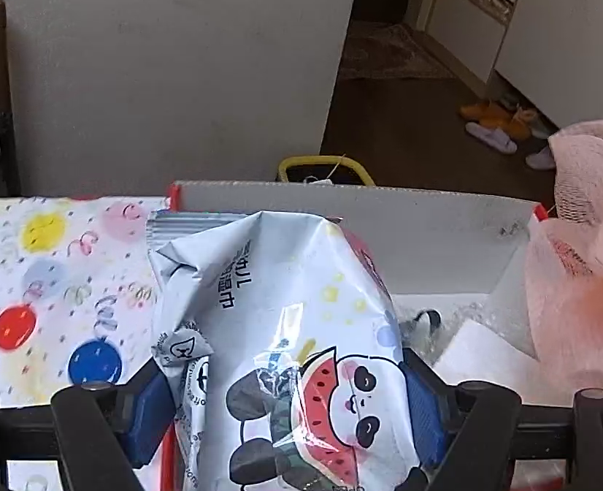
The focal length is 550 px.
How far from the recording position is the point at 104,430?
0.272ft

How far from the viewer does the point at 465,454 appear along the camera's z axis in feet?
0.25

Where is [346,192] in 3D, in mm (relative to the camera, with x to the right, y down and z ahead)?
(31, -36, 375)

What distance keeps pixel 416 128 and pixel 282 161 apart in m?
1.02

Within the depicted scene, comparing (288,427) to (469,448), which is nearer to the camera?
(469,448)

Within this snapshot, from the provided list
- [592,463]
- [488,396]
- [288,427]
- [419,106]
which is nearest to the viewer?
[592,463]

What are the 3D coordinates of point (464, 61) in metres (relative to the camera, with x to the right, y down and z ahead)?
(0.829, -0.921, 2.579)

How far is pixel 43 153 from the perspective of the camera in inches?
45.10

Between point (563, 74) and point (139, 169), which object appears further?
point (563, 74)

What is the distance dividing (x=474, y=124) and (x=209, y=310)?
2.28 metres

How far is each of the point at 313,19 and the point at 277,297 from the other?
3.654ft

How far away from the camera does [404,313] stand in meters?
0.44

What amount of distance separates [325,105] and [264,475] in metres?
1.25

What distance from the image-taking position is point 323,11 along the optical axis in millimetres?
1126

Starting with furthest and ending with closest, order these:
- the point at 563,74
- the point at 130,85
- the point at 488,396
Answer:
1. the point at 563,74
2. the point at 130,85
3. the point at 488,396

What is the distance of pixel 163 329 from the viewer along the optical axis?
5.12 inches

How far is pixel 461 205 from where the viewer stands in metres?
0.40

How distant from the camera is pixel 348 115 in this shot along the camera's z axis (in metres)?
2.15

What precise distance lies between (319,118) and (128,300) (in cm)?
100.7

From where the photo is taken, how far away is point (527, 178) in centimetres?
205.4

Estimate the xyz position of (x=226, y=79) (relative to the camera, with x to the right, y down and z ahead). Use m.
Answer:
(-0.165, -0.369, 1.174)

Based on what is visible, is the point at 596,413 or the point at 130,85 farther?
the point at 130,85

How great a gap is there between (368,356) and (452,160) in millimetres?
2037
